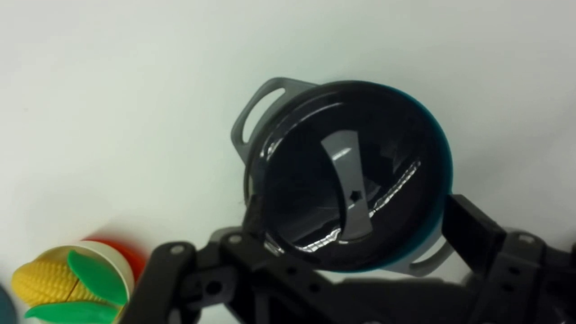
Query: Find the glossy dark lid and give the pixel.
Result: (306, 175)
